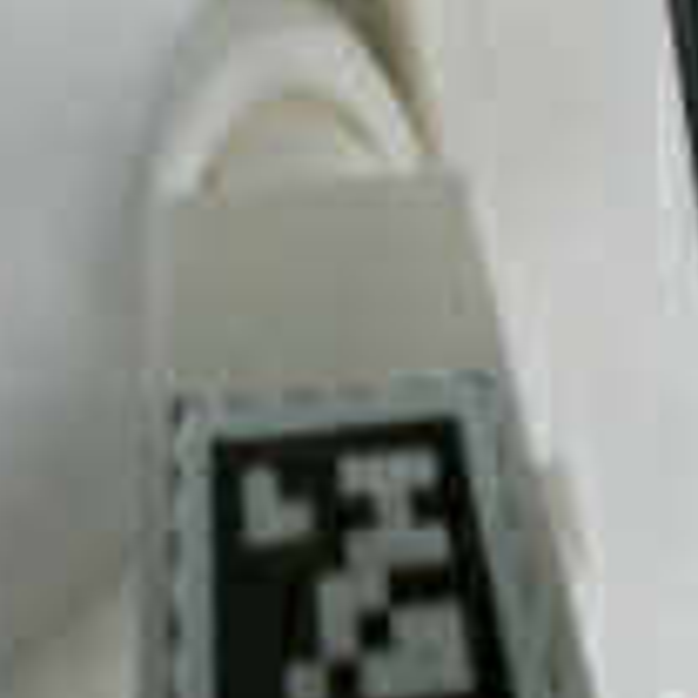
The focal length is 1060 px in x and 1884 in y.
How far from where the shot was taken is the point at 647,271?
0.128 meters

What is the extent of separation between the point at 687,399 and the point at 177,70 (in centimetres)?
6.8

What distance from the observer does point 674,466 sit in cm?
13.3

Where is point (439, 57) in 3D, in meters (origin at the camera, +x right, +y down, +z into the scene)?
(0.010, -0.018, 0.120)

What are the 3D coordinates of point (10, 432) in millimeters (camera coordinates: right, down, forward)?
(-47, 6, 144)

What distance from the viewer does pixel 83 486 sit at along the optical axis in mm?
147

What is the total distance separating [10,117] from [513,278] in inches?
2.58

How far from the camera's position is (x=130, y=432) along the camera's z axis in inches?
5.79

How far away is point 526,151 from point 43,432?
6.9 centimetres

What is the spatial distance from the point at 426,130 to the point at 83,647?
0.065m

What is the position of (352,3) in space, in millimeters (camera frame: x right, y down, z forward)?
(0, -26, 142)

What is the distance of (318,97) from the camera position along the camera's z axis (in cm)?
12.9

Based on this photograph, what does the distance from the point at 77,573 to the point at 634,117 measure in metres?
0.082

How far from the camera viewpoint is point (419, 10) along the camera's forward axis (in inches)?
4.67

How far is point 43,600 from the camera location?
14.8 centimetres

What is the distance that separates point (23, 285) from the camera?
14.1 centimetres

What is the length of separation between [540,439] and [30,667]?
74 mm

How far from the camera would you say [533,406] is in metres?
0.128
